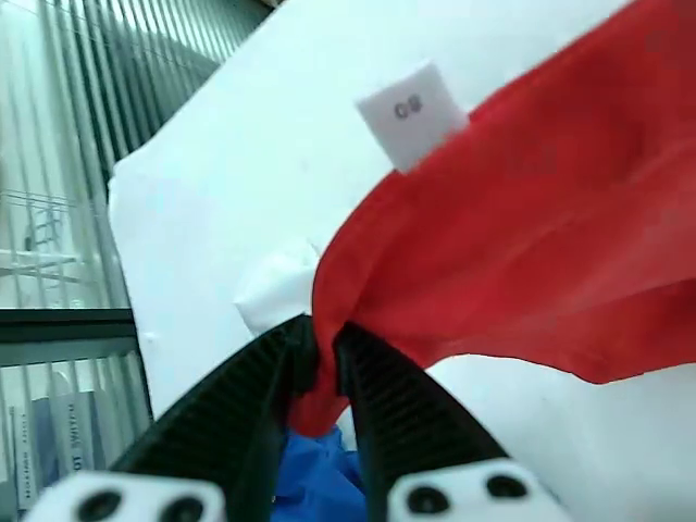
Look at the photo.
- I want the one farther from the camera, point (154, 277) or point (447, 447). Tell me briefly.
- My answer is point (154, 277).
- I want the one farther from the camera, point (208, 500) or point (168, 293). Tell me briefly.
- My answer is point (168, 293).
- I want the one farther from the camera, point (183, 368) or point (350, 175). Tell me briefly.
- My answer is point (183, 368).
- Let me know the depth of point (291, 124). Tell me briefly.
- Depth: 0.457 metres.
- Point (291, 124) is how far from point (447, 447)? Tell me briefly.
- About 0.410 metres.
